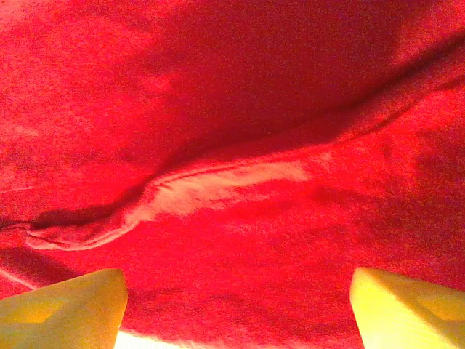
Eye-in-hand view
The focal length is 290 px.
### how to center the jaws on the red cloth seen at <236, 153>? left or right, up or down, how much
You'd go 0.0 cm left and 3.0 cm up.

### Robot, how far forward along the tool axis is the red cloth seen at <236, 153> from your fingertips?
Close to 4.1 cm.

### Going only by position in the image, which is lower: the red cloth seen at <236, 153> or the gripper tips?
The gripper tips are lower in the image.

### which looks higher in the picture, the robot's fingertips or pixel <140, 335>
The robot's fingertips are higher in the picture.

